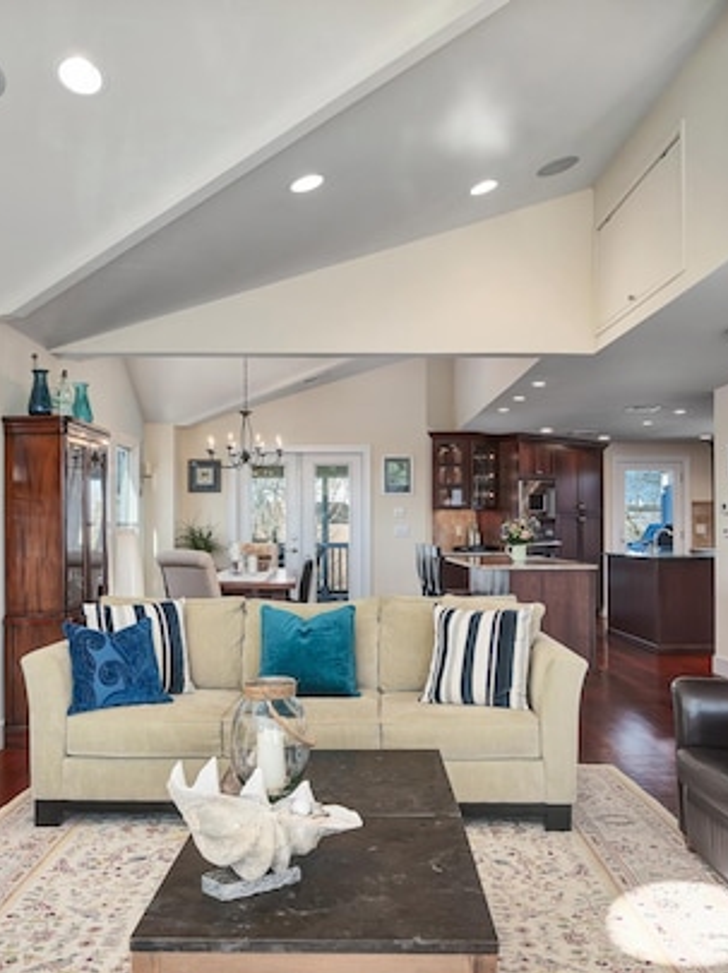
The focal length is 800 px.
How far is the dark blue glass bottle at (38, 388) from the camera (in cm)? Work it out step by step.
Opposite edges: (36, 354), (36, 415)
Real size ≈ 35.9 cm
Size in the image = 415 - 354 = 61 px
Depth = focal length · real size / size in the image = 800 · 35.9 / 61 = 470.8 cm
